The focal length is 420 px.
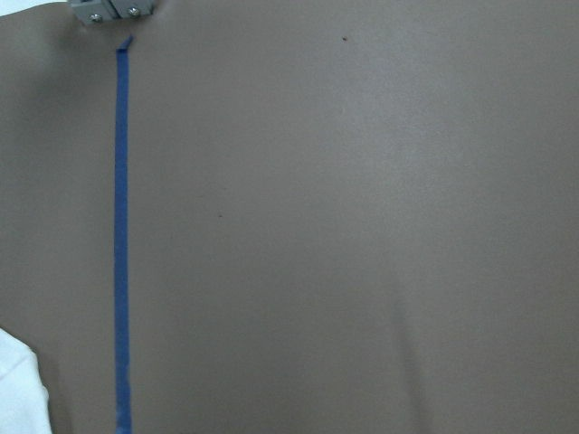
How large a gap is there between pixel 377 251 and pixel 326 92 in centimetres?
13.2

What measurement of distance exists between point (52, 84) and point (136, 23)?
8.8cm

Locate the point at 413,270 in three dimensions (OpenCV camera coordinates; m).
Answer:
(0.083, 0.037, 0.282)

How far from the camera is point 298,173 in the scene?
1.017 feet

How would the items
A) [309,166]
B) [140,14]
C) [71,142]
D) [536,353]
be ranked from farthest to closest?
[140,14]
[71,142]
[309,166]
[536,353]

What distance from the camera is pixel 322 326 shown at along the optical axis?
27.6cm

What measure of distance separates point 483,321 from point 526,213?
8.1 centimetres

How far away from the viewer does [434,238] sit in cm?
28.7

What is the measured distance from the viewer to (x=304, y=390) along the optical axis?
266mm

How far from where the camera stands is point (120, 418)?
0.27 meters

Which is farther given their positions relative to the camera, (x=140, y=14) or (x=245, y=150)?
(x=140, y=14)

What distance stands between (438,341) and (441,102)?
175mm

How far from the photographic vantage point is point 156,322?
0.940 feet

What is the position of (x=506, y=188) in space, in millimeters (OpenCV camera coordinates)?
(151, -19, 293)

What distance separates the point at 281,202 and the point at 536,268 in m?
0.18

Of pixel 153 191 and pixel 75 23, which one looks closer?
pixel 153 191

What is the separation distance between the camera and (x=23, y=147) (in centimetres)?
33.6

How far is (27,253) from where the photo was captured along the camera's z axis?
30.9 centimetres

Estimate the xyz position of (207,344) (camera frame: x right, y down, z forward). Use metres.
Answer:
(-0.055, 0.086, 0.279)

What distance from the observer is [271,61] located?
13.39 inches

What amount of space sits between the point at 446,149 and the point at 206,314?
20.8 centimetres

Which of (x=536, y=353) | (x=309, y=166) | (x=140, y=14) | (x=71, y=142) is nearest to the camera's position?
(x=536, y=353)
